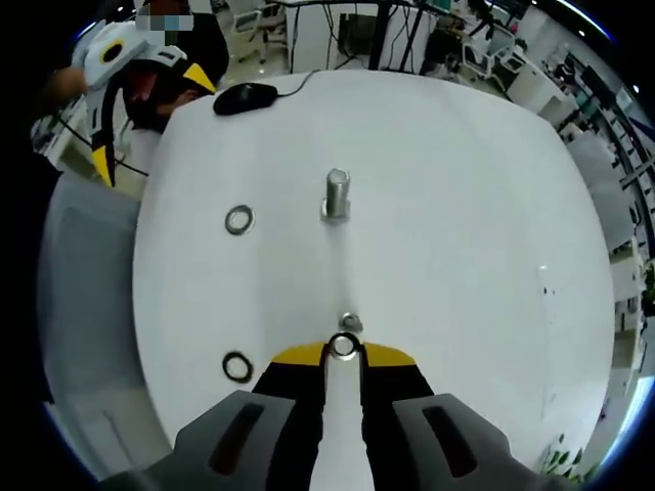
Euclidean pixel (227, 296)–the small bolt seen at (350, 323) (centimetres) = 12.3
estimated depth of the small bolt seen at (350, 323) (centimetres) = 18.9
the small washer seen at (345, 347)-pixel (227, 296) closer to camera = small washer seen at (345, 347)
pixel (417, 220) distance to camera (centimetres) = 22.7
